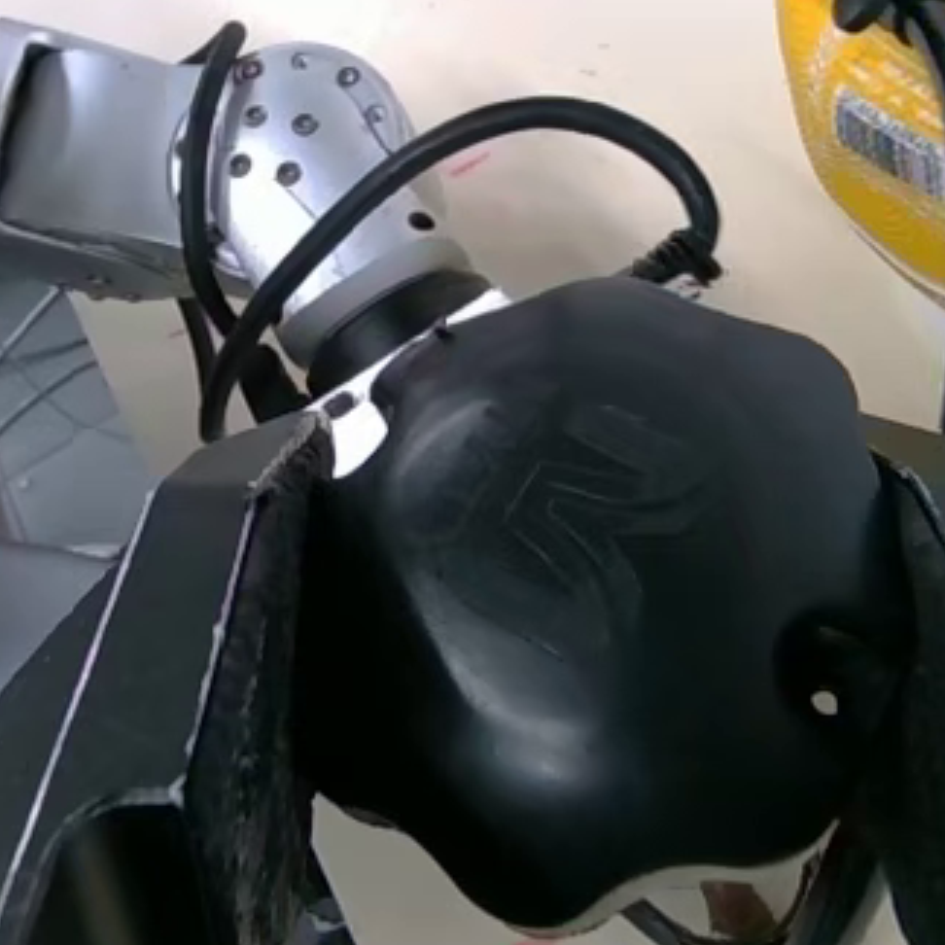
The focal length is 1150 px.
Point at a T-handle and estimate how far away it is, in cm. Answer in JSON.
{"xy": [581, 584], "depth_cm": 7.4}
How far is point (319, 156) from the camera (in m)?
0.249
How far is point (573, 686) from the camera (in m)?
0.071
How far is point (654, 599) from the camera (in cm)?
7.3
